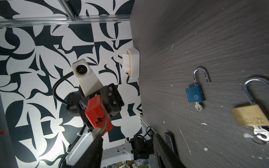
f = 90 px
> Is the gripper to the left of the blue padlock at 195,94 in the image? Reply YES or NO.
YES
> tcp to the blue padlock at 195,94 along the approach axis, how far
Report lengths in meters.
approx. 0.125 metres
